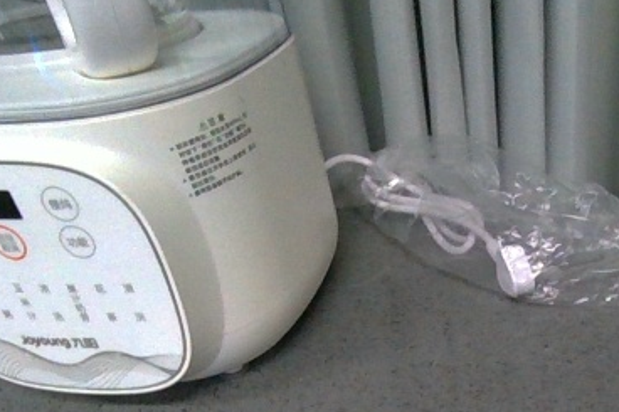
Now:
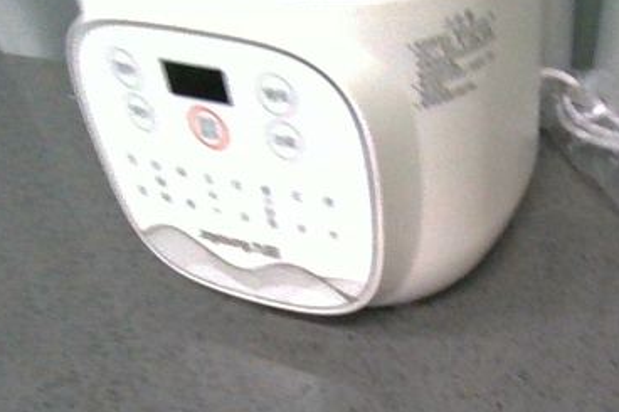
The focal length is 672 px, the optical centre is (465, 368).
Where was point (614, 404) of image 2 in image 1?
out of view
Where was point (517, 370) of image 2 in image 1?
[337, 409]
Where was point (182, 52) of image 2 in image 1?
out of view
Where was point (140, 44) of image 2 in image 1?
out of view
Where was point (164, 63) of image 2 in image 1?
out of view
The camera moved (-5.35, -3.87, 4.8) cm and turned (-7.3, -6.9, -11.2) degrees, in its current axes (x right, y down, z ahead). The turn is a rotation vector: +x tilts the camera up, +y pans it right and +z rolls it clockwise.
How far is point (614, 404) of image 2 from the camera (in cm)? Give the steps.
In image 1: out of view, so can't triangulate
Depth by eye ~ 34.2 cm
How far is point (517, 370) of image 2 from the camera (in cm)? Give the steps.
In image 1: (337, 409)
Lens distortion: small
Corrected for the turn = (337, 409) rotated by (7.3, 6.9, 11.2) degrees = (422, 306)
Disparity in x = 422 - 517 = -95 px
Pixels from centre = 422 - 465 = -43 px
Depth = (focal length * move right - pixels from centre * move ahead) / disparity = (672 * (-5.35) - (-43) * 4.8) / (-95) = (-3595.2 - (-206.4)) / (-95) = -3388.8 / (-95) = 35.7 cm
